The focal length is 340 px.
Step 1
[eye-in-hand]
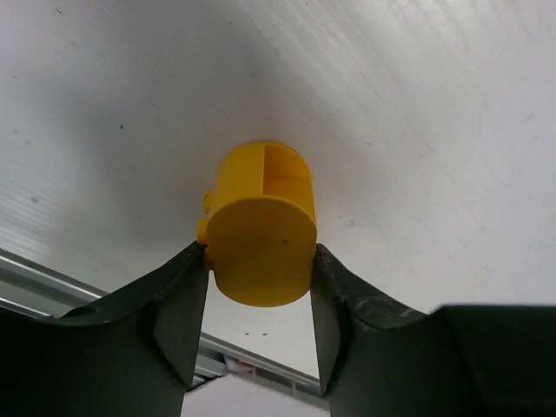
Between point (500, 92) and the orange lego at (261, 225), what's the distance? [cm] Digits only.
9.4
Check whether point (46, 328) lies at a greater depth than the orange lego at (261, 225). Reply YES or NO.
NO
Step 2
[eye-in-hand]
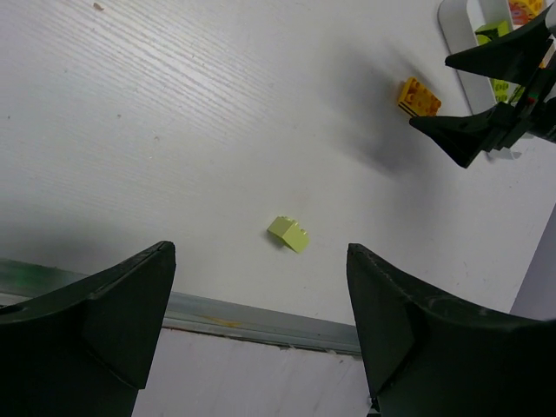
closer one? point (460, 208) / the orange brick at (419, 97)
orange brick at (419, 97)
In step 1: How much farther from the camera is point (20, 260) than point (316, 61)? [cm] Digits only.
7.8
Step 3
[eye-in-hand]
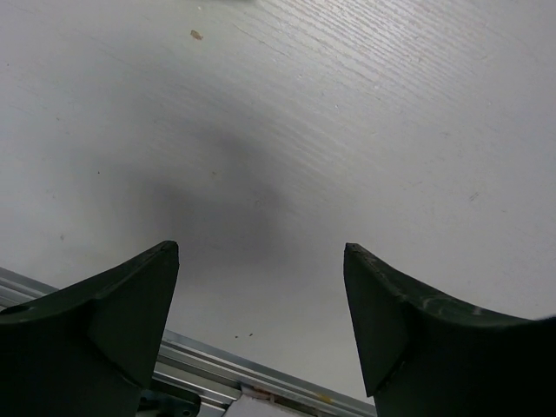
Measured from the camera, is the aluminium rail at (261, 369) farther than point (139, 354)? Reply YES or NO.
YES
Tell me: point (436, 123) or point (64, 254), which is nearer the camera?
point (436, 123)
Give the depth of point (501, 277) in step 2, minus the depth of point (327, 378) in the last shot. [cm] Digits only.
35.7
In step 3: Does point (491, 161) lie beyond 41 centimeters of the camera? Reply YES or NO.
NO
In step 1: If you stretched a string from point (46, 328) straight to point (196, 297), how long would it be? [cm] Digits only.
8.1
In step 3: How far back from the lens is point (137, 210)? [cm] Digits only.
22.8
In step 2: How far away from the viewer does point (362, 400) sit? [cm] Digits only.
51.7
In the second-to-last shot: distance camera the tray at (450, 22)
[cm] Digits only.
41.4
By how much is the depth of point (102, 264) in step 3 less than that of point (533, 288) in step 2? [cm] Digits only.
47.4
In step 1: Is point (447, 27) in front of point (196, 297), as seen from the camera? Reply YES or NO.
YES
